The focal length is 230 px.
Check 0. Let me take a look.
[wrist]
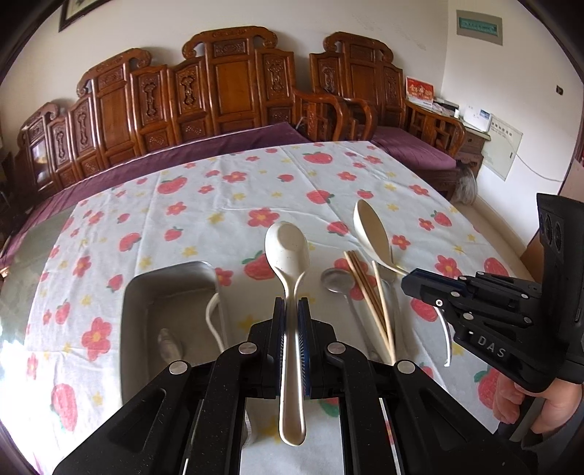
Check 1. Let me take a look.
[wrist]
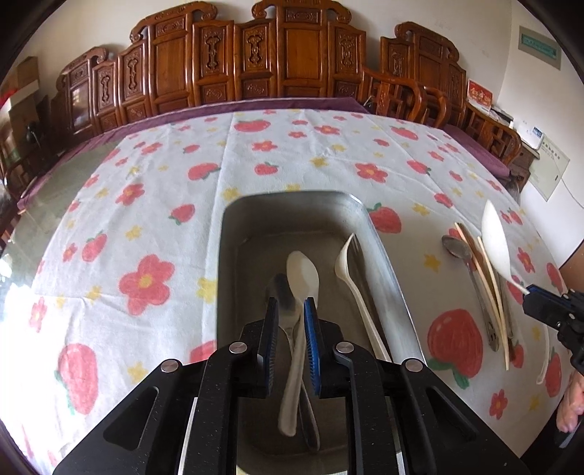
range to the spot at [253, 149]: 35.3 centimeters
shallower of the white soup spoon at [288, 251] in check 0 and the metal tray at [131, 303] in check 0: the white soup spoon
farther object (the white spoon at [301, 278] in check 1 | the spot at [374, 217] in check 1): the spot at [374, 217] in check 1
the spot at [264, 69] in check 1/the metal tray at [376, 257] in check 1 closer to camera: the metal tray at [376, 257] in check 1
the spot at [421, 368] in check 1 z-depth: 6.1 centimeters
